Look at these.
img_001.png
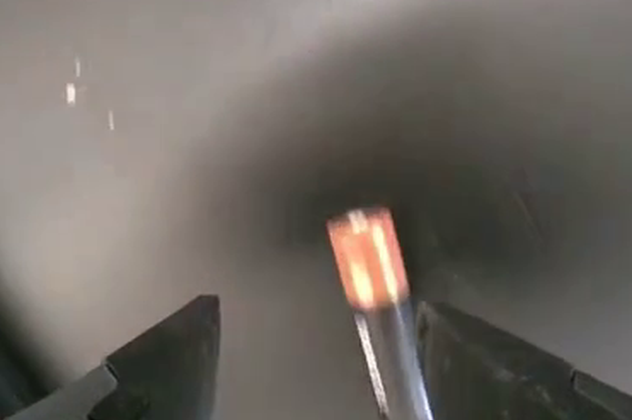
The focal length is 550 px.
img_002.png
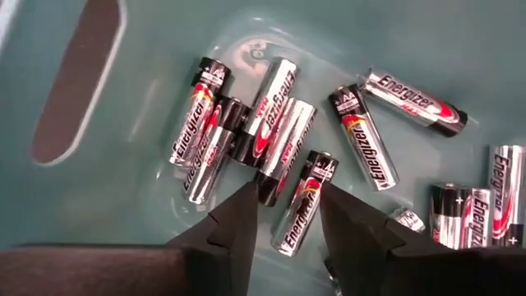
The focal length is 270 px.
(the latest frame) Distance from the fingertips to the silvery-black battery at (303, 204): 1 cm.
